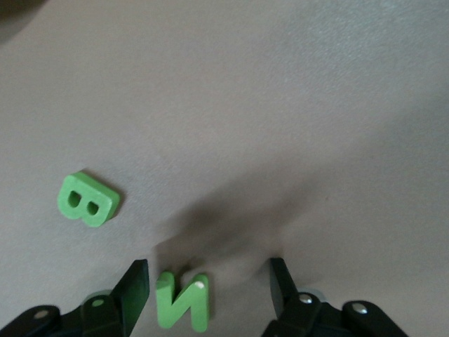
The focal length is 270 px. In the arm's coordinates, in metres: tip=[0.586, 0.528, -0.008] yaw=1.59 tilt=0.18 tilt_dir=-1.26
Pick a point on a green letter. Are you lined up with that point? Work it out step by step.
Green letter: at (193, 296)
Where the gripper would land: (208, 268)
Offset right in the image ≈ -0.004 m
Offset up in the image ≈ -0.008 m
Image right, in the arm's axes = (cos(yaw), sin(yaw)) = (cos(1.59), sin(1.59)) = (-0.019, 1.000)
Image up, in the arm's axes = (-sin(yaw), cos(yaw)) = (-1.000, -0.019)
Move = offset right × image right + offset up × image up = -0.004 × (-0.019, 1.000) + (-0.008) × (-1.000, -0.019) = (0.008, -0.004) m
New position = tip + move = (0.586, 0.528) + (0.008, -0.004) = (0.594, 0.524) m
Length of the move = √(0.008² + (-0.004)²) = 0.009 m
Lined up (within 0.02 m)? 0.009 < 0.02, so yes
